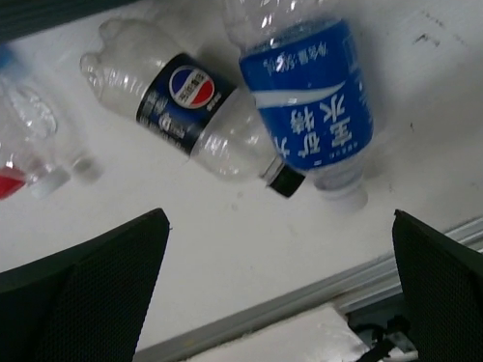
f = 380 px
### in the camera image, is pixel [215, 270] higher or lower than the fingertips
lower

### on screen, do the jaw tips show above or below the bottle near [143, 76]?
below

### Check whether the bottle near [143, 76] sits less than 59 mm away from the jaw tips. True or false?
false

